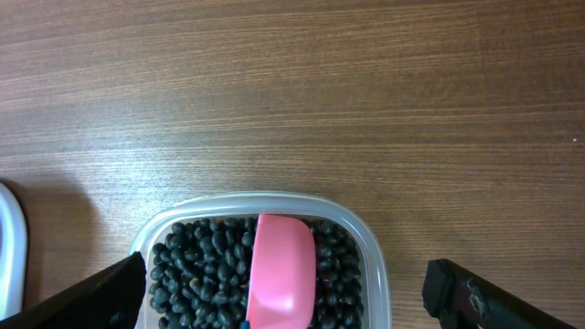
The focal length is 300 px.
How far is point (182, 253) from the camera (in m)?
0.19
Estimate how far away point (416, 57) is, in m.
0.24
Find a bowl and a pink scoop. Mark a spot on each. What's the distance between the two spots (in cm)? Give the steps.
Bowl: pixel (240, 204), depth ≈ 18.0 cm
Pink scoop: pixel (281, 298), depth ≈ 15.2 cm
Difference in the image plane ≈ 5.1 cm
Depth difference = 18.0 - 15.2 = 2.8 cm
Distance = √(difference in the image plane² + depth difference²) = √(5.1² + 2.8²) = 5.8 cm
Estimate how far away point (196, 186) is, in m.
0.27
